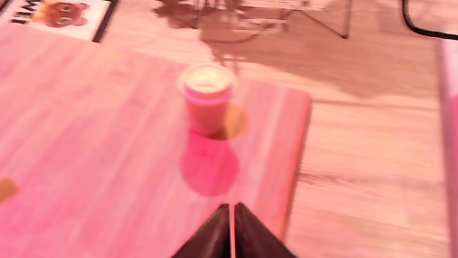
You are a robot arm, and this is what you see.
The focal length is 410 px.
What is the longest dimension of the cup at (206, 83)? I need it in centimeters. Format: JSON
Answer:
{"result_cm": 4.8}
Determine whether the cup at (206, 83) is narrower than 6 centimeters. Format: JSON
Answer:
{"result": true}
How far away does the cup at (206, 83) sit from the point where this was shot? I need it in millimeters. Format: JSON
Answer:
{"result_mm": 250}
